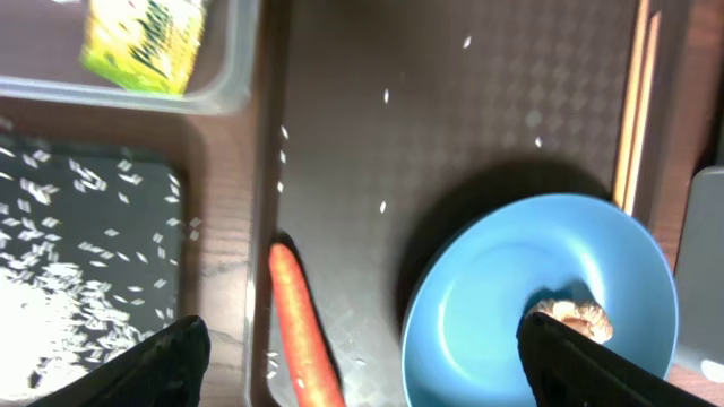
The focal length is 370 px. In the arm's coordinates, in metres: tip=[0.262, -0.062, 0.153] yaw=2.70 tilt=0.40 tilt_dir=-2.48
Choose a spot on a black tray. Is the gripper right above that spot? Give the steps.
Black tray: at (489, 131)
Going straight down, the gripper lands at: (319, 228)
Error right in the image ~ 0.121 m
Error up in the image ~ 0.069 m
Image right, in the arm's axes = (cos(yaw), sin(yaw)) = (cos(2.70), sin(2.70)) = (-0.904, 0.427)
Image up, in the arm's axes = (-sin(yaw), cos(yaw)) = (-0.427, -0.904)
Move = error right * image right + error up * image up = 0.121 * (-0.904, 0.427) + 0.069 * (-0.427, -0.904) = (-0.139, -0.011) m
New position = tip + move = (0.262, -0.062) + (-0.139, -0.011) = (0.123, -0.073) m
Distance to move = sqrt((-0.139)**2 + (-0.011)**2) = 0.139 m
Lined up (within 0.02 m)? 0.139 >= 0.02, so no
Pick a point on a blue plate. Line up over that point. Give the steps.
Blue plate: at (557, 244)
Going straight down, the gripper lands at: (319, 228)
Error right in the image ~ 0.177 m
Error up in the image ~ -0.014 m
Image right, in the arm's axes = (cos(yaw), sin(yaw)) = (cos(2.70), sin(2.70)) = (-0.904, 0.427)
Image up, in the arm's axes = (-sin(yaw), cos(yaw)) = (-0.427, -0.904)
Move = error right * image right + error up * image up = 0.177 * (-0.904, 0.427) + (-0.014) * (-0.427, -0.904) = (-0.154, 0.088) m
New position = tip + move = (0.262, -0.062) + (-0.154, 0.088) = (0.108, 0.026) m
Distance to move = sqrt((-0.154)**2 + 0.088**2) = 0.177 m
Lined up before the move (within 0.02 m)? 0.177 >= 0.02, so no
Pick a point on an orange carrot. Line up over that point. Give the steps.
Orange carrot: at (318, 390)
Going straight down, the gripper lands at: (319, 228)
Error right in the image ~ -0.003 m
Error up in the image ~ -0.103 m
Image right, in the arm's axes = (cos(yaw), sin(yaw)) = (cos(2.70), sin(2.70)) = (-0.904, 0.427)
Image up, in the arm's axes = (-sin(yaw), cos(yaw)) = (-0.427, -0.904)
Move = error right * image right + error up * image up = -0.003 * (-0.904, 0.427) + (-0.103) * (-0.427, -0.904) = (0.047, 0.092) m
New position = tip + move = (0.262, -0.062) + (0.047, 0.092) = (0.309, 0.030) m
Distance to move = sqrt(0.047**2 + 0.092**2) = 0.103 m
Lined up before the move (within 0.02 m)? 0.103 >= 0.02, so no
